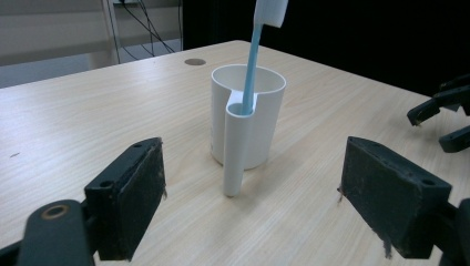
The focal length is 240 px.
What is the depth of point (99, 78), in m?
0.44
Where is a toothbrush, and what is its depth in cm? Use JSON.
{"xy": [272, 16], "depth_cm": 13.6}
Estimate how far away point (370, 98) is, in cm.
46.2
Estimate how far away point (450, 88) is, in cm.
33.1
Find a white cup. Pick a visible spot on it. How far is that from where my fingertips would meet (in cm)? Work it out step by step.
Where the fingertips would meet: at (255, 149), depth ≈ 11.4 cm
White cup: at (242, 133), depth ≈ 18.5 cm
Forward = object depth - fingertip depth = 18.5 - 11.4 = 7.1 cm
Right of the fingertips ≈ -0.4 cm
Down from the fingertips ≈ -0.7 cm
Distance = √(forward² + right² + down²) = √(7.1² + (-0.4)² + (-0.7)²) = 7.1 cm
